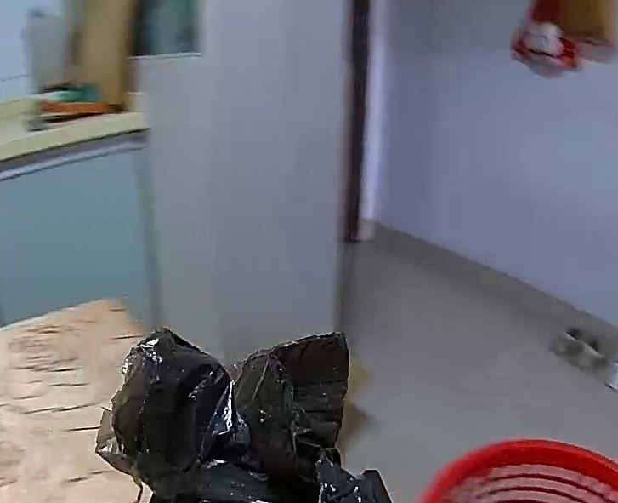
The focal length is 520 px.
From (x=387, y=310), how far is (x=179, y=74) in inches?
49.78

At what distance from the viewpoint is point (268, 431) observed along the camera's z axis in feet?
0.359

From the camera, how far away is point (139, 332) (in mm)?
442

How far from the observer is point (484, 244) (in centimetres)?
215.7

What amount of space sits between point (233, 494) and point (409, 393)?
1.448m

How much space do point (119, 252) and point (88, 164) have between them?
0.215 meters

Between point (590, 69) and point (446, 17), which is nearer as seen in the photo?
point (590, 69)

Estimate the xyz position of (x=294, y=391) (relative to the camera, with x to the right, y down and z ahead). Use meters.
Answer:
(-0.003, 0.032, 0.119)

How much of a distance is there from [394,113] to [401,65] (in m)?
0.228

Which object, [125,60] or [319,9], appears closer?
[319,9]

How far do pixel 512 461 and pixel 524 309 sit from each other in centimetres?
181.6

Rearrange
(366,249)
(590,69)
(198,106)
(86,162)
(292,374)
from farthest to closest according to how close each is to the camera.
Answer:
(366,249) → (590,69) → (86,162) → (198,106) → (292,374)

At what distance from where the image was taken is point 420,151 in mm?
2285

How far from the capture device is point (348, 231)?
2519 mm

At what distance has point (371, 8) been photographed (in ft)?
7.191

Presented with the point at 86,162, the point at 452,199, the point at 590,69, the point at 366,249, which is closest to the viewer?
the point at 86,162

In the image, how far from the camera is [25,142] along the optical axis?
2.942 ft

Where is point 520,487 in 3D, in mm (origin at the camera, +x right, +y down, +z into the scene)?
(160, 165, 335)

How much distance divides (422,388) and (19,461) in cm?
134.5

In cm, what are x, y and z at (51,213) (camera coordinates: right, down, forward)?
(-51.4, -9.6, 97.3)

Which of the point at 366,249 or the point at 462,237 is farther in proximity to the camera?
the point at 366,249

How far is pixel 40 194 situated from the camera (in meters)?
0.945

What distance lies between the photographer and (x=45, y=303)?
1010mm
